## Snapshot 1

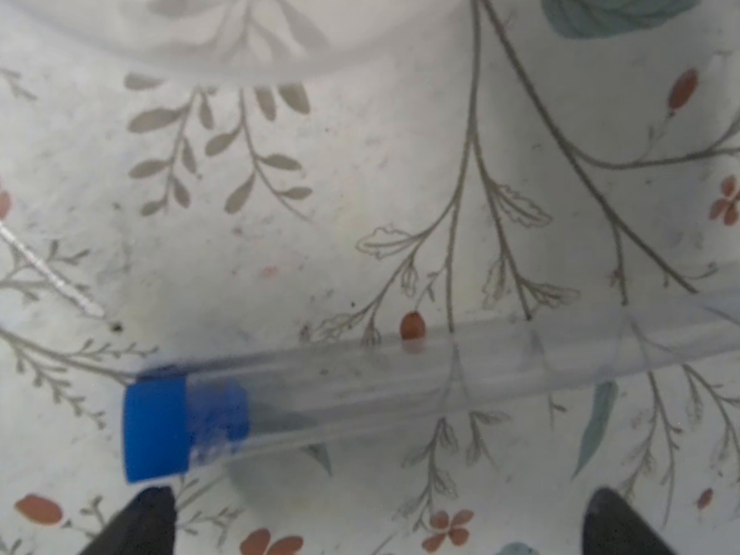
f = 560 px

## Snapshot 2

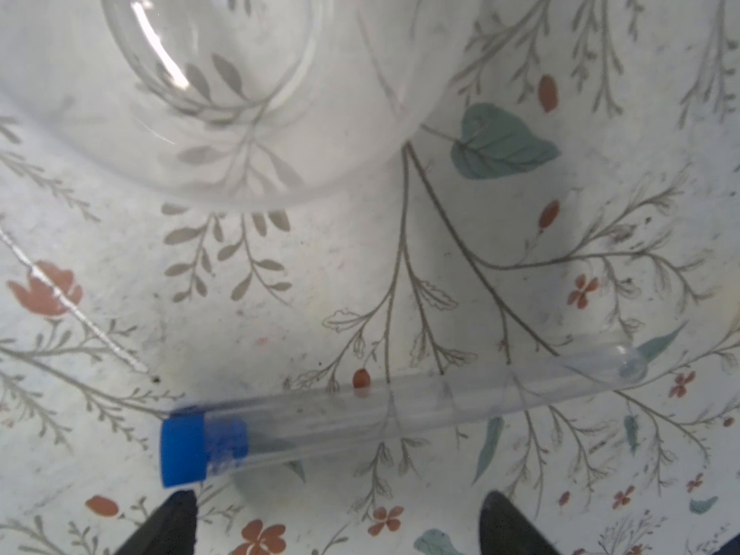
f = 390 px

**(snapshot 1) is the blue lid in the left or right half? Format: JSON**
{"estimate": "left"}

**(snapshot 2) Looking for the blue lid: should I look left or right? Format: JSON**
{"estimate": "left"}

